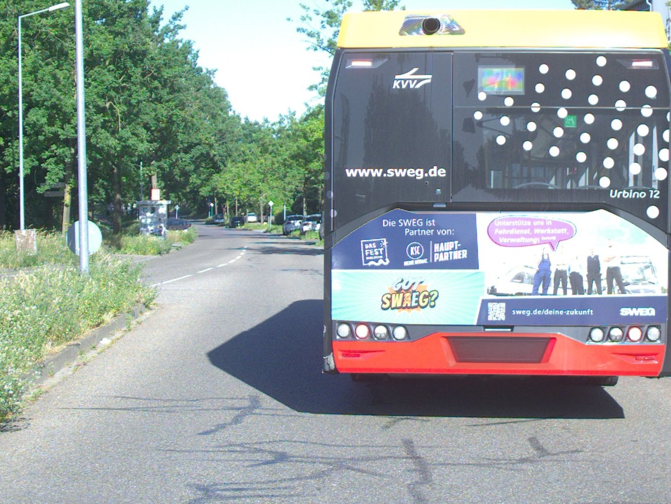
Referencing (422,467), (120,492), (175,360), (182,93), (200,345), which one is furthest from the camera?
(182,93)

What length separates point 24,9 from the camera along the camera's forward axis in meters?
57.1

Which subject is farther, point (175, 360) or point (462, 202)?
point (175, 360)

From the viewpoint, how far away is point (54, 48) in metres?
54.9

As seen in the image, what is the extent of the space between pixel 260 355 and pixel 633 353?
6806 mm

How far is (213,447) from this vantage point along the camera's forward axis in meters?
10.1

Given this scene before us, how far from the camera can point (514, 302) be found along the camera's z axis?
10.5 m

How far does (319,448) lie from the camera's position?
33.1ft

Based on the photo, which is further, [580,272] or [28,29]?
[28,29]

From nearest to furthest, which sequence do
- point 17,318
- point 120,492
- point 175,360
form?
point 120,492
point 17,318
point 175,360

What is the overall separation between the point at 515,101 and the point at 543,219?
33.0 inches

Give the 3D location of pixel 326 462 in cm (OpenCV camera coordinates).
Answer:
(-6, 130, 947)

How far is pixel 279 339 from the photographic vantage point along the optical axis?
18.9 meters

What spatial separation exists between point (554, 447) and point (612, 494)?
1653 millimetres

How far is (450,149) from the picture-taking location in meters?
10.6

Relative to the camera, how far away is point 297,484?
8725 millimetres

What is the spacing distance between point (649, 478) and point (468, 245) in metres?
2.27

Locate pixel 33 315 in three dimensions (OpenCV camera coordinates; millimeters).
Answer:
(-2772, 575, 13941)

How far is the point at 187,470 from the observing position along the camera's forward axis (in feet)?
30.1

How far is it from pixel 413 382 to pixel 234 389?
2.47 metres

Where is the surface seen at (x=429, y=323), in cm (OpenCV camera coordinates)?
(66, 49, 1061)

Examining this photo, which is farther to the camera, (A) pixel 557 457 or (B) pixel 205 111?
(B) pixel 205 111

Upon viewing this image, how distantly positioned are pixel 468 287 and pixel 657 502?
2616 mm
